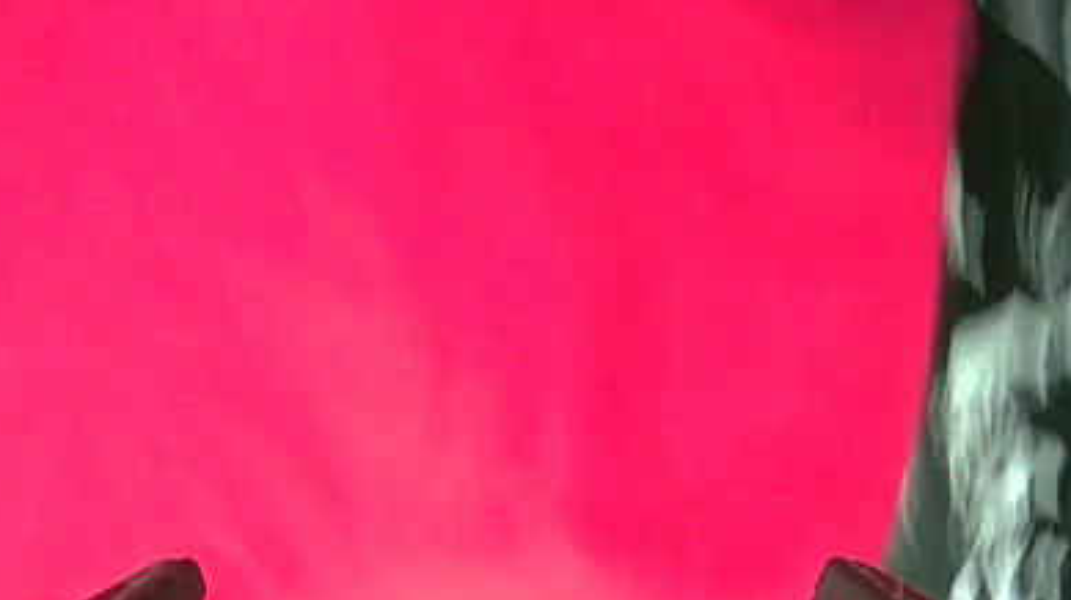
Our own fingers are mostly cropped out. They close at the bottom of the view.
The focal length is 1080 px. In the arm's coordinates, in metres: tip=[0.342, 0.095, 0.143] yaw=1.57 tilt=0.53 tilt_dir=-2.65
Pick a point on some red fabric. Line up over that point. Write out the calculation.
Red fabric: pixel (381, 199)
Where the gripper would land: (649, 322)
Offset right in the image ≈ -0.067 m
Offset up in the image ≈ 0.028 m
Image right, in the arm's axes = (cos(yaw), sin(yaw)) = (cos(1.57), sin(1.57)) = (0.001, 1.000)
Image up, in the arm's axes = (-sin(yaw), cos(yaw)) = (-1.000, 0.001)
Move = offset right × image right + offset up × image up = -0.067 × (0.001, 1.000) + 0.028 × (-1.000, 0.001) = (-0.028, -0.067) m
Goal = tip + move = (0.342, 0.095) + (-0.028, -0.067) = (0.314, 0.028) m
Distance to move = √((-0.028)² + (-0.067)²) = 0.073 m
Lined up to begin with (within 0.02 m)? 0.073 ≥ 0.02, so no
